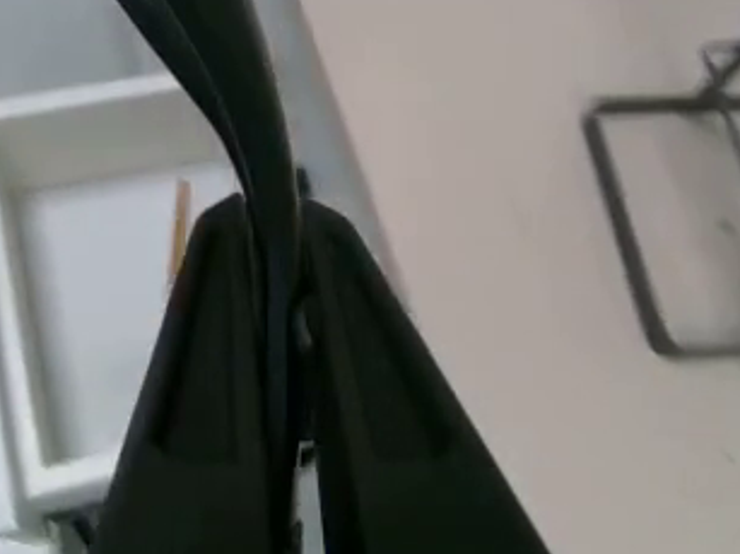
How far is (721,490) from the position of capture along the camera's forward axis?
1.104 feet

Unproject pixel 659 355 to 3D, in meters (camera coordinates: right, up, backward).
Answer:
(0.115, -0.032, -0.350)

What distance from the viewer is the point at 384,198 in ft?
1.120

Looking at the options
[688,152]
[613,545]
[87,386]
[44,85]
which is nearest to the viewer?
[613,545]

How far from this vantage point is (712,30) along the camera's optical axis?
1.418ft

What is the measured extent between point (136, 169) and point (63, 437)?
26.9cm

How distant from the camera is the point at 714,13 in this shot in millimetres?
437

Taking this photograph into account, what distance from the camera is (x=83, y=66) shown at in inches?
45.05

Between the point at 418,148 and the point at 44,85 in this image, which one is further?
the point at 44,85

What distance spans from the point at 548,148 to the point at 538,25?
0.071 meters

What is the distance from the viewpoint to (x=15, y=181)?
69.7 cm

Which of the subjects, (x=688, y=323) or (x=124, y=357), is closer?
(x=688, y=323)

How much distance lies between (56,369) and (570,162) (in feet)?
1.639

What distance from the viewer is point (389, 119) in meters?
0.357

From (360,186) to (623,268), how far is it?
0.118 meters

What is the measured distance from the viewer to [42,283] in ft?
2.290

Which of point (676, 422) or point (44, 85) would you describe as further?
point (44, 85)

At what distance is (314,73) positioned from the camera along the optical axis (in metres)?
0.366

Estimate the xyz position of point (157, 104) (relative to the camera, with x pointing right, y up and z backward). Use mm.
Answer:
(-188, 151, -662)

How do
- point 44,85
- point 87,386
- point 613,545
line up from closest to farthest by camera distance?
point 613,545
point 87,386
point 44,85

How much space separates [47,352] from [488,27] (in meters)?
0.494

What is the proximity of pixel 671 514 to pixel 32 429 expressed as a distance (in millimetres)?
412

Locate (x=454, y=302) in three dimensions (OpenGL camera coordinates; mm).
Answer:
(32, -10, -333)
